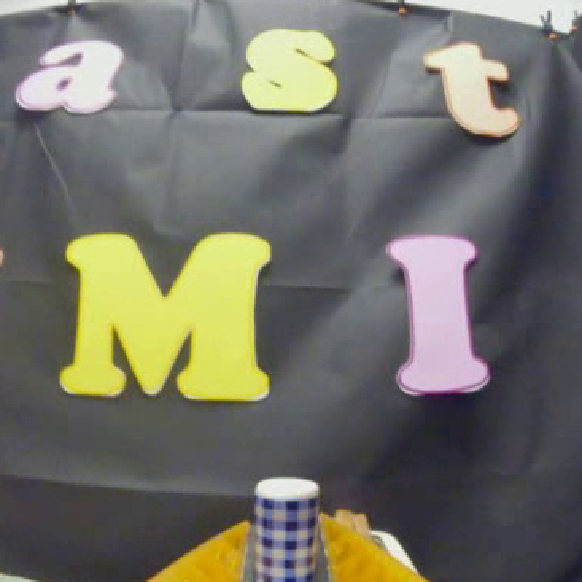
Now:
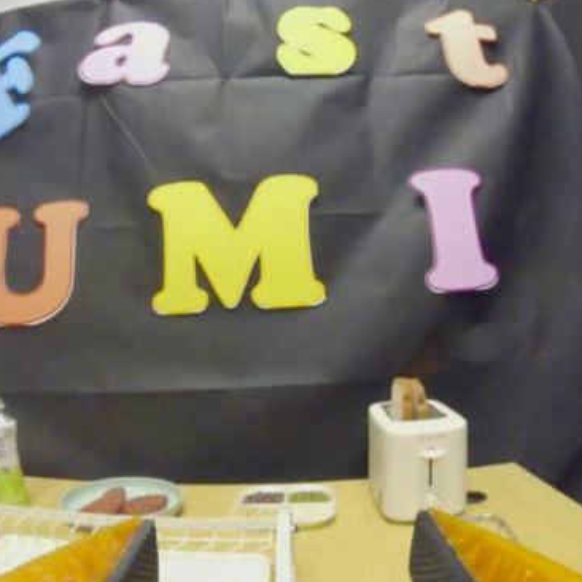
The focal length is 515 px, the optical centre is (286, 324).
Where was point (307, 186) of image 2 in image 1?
[258, 250]
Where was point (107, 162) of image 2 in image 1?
[31, 203]
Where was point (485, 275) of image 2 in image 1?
[472, 375]
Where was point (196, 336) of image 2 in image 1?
[108, 423]
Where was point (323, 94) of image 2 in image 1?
[292, 135]
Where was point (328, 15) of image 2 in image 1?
[308, 40]
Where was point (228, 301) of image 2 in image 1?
[148, 385]
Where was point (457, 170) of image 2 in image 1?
[447, 239]
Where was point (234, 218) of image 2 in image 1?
[164, 283]
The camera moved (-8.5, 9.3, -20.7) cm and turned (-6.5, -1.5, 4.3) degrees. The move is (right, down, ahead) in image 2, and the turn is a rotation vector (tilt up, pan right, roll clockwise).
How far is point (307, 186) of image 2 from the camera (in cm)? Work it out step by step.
Same point in image 1: (258, 250)
Lens distortion: too large to triangulate
Depth ≈ 105.9 cm
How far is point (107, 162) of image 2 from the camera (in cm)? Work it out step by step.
Same point in image 1: (31, 203)
Lens distortion: too large to triangulate
Depth ≈ 104.5 cm
